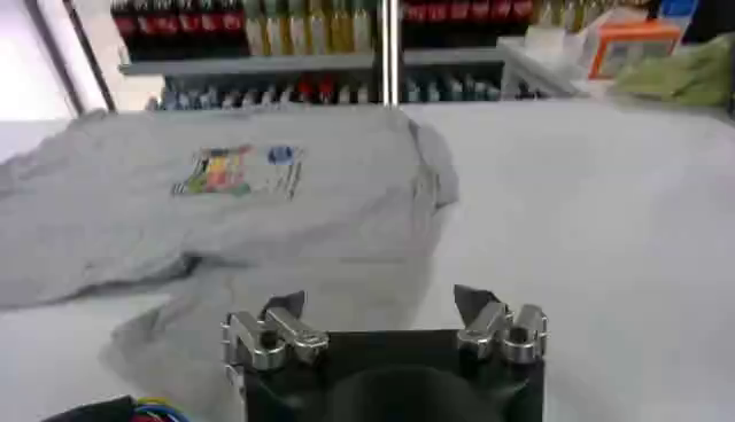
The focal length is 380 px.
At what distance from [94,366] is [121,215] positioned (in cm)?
20.0

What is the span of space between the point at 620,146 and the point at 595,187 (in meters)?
0.14

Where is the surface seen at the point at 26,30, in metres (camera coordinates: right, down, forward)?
(-1.654, -0.901, 1.813)

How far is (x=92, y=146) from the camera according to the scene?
55.8 centimetres

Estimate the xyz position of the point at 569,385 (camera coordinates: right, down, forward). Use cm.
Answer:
(12.1, 10.3, 23.1)

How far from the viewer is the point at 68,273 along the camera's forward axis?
0.33 meters

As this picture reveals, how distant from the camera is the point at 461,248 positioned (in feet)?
1.12

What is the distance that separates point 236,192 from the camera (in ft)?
1.42

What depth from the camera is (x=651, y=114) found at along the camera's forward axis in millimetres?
605

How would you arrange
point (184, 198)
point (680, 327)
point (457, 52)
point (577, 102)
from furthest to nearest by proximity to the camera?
1. point (457, 52)
2. point (577, 102)
3. point (184, 198)
4. point (680, 327)

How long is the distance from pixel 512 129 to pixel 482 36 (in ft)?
3.00

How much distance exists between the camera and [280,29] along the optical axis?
1272 mm

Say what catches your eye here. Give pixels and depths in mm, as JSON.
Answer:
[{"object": "shirt", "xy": [286, 231], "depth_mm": 369}]

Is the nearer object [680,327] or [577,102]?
[680,327]

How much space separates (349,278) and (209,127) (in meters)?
0.42

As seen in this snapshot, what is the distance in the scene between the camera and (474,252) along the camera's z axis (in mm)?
336

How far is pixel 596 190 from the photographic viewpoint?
41.6 cm
